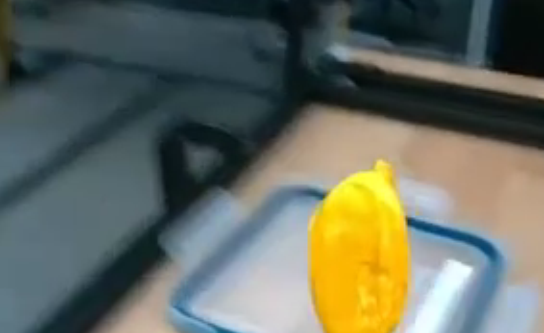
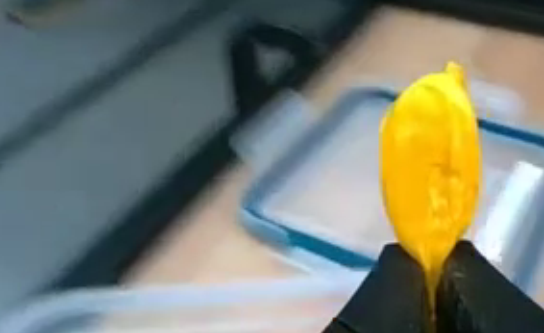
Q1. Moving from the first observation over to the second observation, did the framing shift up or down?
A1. Down.

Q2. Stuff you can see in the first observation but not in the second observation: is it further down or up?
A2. Up.

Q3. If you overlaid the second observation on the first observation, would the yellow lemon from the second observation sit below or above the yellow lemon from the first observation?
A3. Above.

